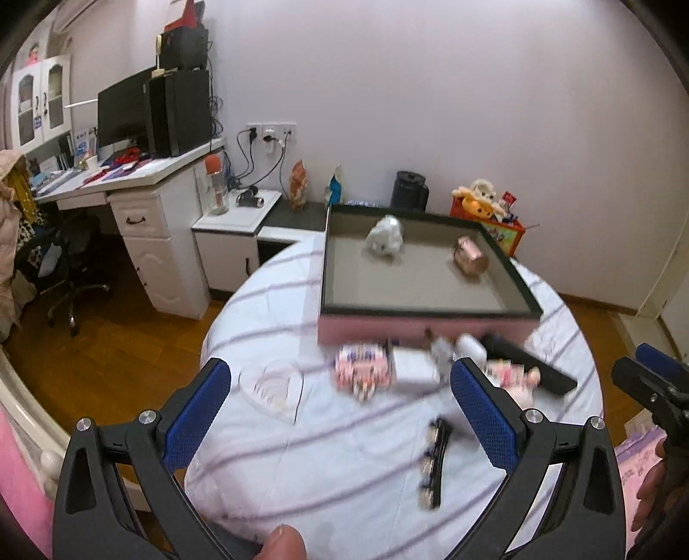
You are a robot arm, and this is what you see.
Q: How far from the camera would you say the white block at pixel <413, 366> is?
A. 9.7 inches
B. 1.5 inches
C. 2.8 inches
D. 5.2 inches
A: A
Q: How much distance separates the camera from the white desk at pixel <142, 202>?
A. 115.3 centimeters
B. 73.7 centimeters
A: B
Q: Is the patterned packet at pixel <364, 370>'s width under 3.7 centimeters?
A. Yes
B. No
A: B
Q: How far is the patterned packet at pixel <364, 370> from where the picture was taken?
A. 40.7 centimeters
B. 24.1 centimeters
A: B
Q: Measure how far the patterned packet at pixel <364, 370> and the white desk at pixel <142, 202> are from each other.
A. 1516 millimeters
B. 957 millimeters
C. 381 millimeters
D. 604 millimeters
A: B
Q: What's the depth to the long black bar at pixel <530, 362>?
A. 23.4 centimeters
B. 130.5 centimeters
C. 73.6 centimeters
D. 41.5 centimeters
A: A
